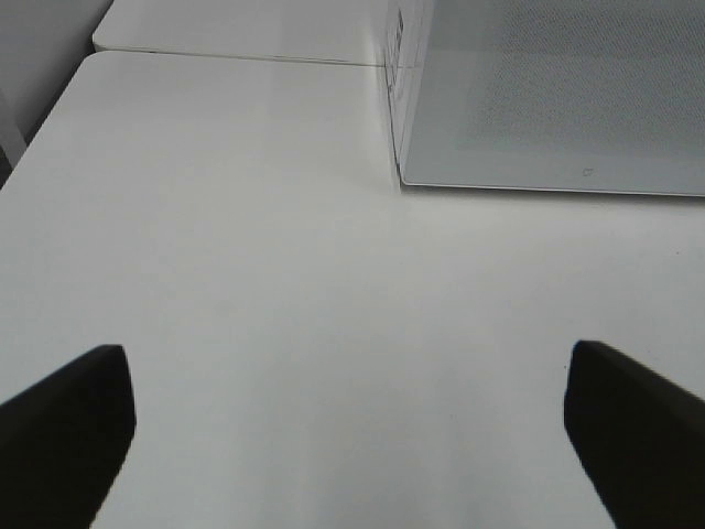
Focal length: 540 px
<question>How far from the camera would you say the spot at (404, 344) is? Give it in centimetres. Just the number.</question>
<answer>41.6</answer>
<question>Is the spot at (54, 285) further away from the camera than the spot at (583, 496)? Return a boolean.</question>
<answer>True</answer>
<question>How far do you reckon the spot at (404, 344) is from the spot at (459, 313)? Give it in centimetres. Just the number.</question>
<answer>5.5</answer>
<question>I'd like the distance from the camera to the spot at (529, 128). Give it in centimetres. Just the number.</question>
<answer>46.4</answer>
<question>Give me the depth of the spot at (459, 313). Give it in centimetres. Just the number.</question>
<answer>43.7</answer>
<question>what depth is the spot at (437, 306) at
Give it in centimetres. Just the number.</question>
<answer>44.1</answer>
